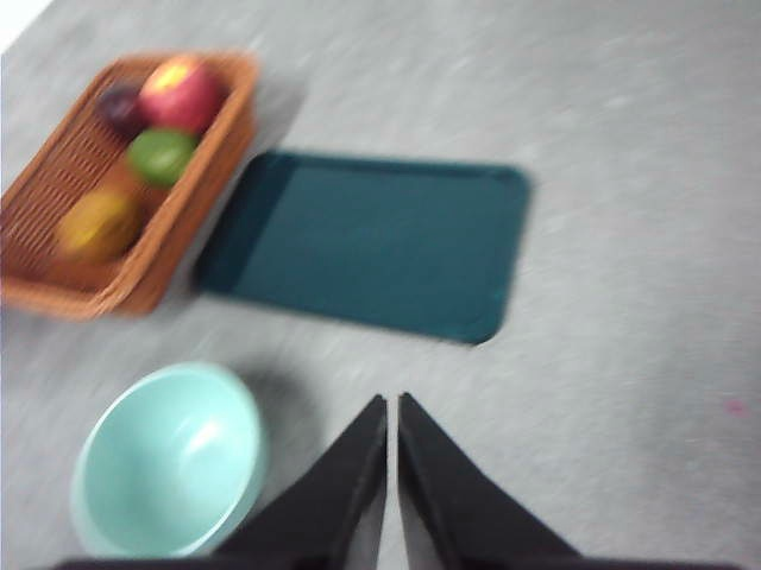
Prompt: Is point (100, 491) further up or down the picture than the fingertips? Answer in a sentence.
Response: In the picture, point (100, 491) appears further down.

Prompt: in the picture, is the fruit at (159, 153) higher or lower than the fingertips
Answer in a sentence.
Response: In the picture, the fruit at (159, 153) appears higher than the fingertips.

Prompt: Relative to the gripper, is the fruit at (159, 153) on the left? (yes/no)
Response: yes

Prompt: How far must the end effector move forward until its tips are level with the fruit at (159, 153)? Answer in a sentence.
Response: Counting only the direction the gripper points, the fruit at (159, 153) is ahead of the jaw tips by 15.0 inches.

